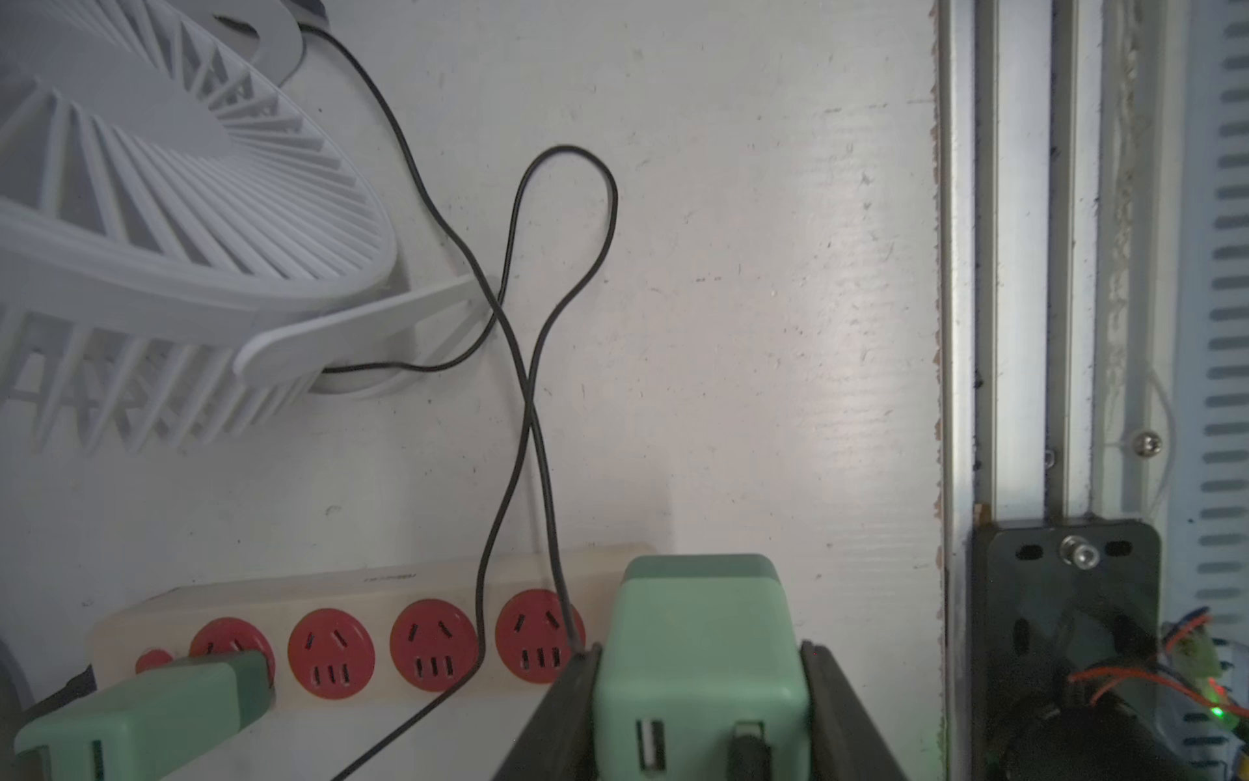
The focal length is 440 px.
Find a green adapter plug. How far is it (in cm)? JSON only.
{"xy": [700, 681], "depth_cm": 7.3}
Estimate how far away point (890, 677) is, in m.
0.197
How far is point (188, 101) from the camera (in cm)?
12.7
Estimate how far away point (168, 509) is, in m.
0.213
